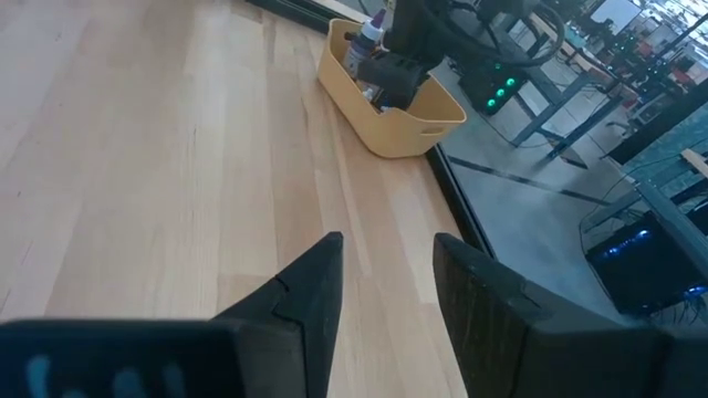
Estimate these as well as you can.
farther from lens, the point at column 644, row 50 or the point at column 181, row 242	The point at column 644, row 50.
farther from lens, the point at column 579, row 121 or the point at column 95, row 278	The point at column 579, row 121.
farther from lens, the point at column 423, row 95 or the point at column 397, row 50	The point at column 423, row 95.
